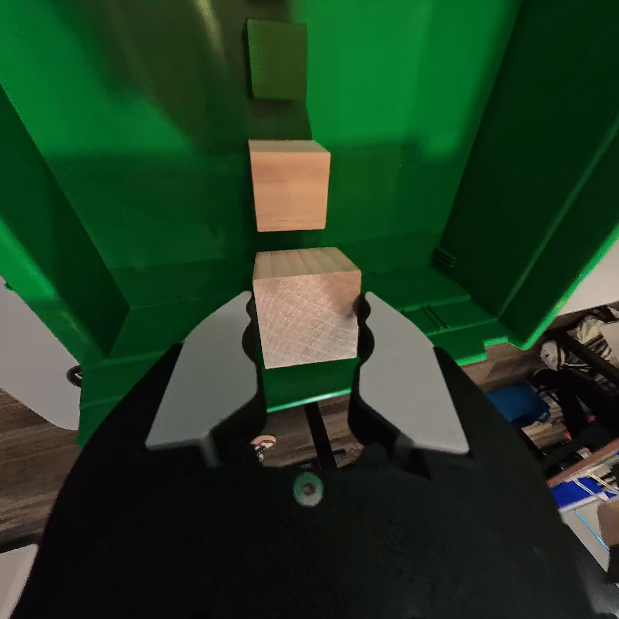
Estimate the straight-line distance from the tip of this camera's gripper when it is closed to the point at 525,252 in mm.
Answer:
144

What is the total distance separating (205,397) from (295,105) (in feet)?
0.519

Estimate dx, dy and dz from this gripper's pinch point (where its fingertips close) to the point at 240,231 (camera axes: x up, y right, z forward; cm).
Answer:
(4.7, -4.8, 3.6)

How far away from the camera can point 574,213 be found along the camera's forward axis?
0.459 ft

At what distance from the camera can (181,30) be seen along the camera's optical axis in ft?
0.387

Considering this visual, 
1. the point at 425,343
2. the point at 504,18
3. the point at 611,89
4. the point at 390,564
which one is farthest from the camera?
the point at 504,18

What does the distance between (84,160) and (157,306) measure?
0.098m

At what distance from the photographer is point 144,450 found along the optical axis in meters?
0.060

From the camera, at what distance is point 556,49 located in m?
0.133

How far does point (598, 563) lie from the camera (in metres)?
3.987

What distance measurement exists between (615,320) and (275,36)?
2.594 m

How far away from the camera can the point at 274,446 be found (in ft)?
6.437

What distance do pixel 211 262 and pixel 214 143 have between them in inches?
2.99

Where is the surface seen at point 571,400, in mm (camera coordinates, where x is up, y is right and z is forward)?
(-725, 2086, 2068)

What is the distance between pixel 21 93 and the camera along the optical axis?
0.386 feet

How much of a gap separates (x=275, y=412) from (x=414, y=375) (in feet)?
5.696

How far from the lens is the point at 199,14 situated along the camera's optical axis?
0.117 metres

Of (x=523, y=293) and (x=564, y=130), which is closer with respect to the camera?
(x=564, y=130)

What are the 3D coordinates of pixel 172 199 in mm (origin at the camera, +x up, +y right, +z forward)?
(67, -84, 159)

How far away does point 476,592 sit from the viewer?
0.039 meters

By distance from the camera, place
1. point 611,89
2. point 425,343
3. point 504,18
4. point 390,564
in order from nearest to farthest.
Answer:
point 390,564 → point 425,343 → point 611,89 → point 504,18

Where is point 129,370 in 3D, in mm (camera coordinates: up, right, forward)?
(-38, -112, 161)

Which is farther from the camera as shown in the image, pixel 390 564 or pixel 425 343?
pixel 425 343

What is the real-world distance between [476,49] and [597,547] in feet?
25.760

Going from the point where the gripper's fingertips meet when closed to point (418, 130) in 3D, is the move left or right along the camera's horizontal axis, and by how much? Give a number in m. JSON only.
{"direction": "right", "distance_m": 0.071}

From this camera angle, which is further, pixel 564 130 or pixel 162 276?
pixel 162 276

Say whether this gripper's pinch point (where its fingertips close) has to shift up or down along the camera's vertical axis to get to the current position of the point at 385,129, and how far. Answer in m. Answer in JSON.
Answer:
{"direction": "up", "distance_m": 0.107}
